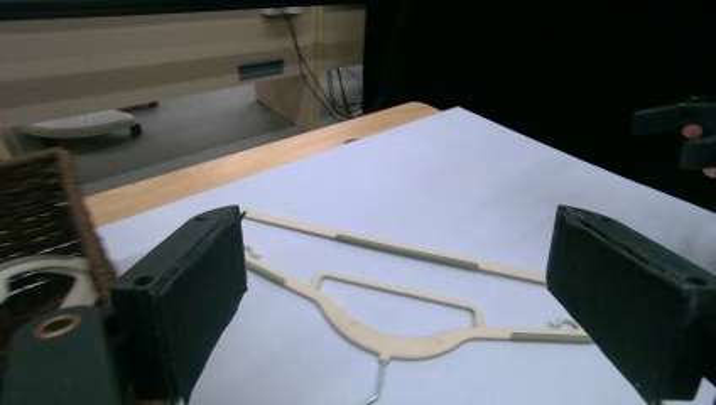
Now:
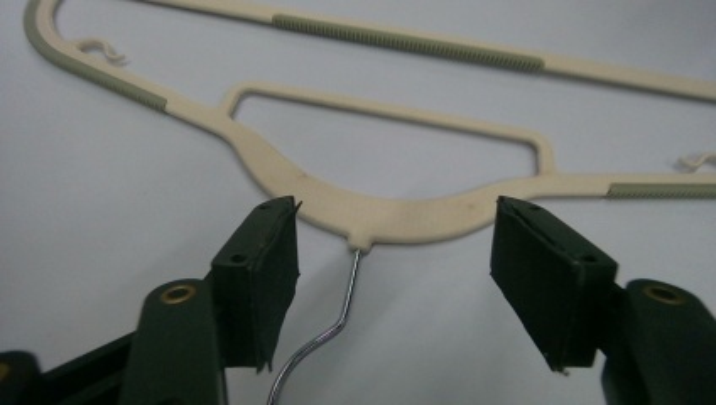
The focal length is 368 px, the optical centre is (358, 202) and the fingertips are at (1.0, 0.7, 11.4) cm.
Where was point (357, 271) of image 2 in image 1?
[382, 372]
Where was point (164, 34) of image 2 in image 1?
[279, 242]
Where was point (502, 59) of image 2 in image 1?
[456, 263]
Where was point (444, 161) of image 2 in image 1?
[426, 317]
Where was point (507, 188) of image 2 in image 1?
[458, 332]
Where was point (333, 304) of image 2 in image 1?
[370, 389]
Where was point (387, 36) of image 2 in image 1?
[396, 248]
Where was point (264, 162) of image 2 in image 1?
[335, 315]
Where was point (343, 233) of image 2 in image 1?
[376, 352]
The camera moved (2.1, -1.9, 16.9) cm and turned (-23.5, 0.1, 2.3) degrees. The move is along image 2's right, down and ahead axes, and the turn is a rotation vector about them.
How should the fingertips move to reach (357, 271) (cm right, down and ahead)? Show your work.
Same point in image 1: (382, 372)
Lens distortion: small
Without the rotation = (382, 372) rotated by (23.5, -0.1, -2.3) degrees = (382, 209)
Disparity in y = 209 - 271 = -62 px
Pixels from centre = 209 - 202 = 7 px
Depth = (focal length × move down - pixels from centre × move ahead) / disparity = (368 × (-1.9) - 7 × 16.9) / (-62) = (-699.2 - 118.3) / (-62) = -817.5 / (-62) = 13.2 cm
Right of the camera = (x - centre x) × depth / focal length = (357 - 358) × 13.2 / 368 = 0.0 cm
Down from the camera = (y - centre y) × depth / focal length = (271 - 202) × 13.2 / 368 = 2.5 cm
Offset = (right, down, depth) - fingertips = (0.0, 2.5, 13.2) - (1.0, 0.7, 11.4) = (-1.0, 1.8, 1.8) cm
Between the fingers? no
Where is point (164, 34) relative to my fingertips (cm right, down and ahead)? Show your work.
Same point in image 1: (279, 242)
Lens distortion: small
Without the rotation = (279, 242) rotated by (23.5, -0.1, -2.3) degrees = (274, 91)
Disparity in x = 274 - 164 = 110 px
Pixels from centre = 274 - 358 = -84 px
Depth = (focal length × move right - pixels from centre × move ahead) / disparity = (368 × 2.1 - (-84) × 16.9) / 110 = (772.8 - (-1419.6)) / 110 = 2192.4 / 110 = 19.9 cm
Right of the camera ≈ -10.6 cm
Down from the camera ≈ -9.2 cm
Offset = (right, down, depth) - fingertips = (-10.6, -9.2, 19.9) - (1.0, 0.7, 11.4) = (-11.6, -9.9, 8.5) cm
Between the fingers? no
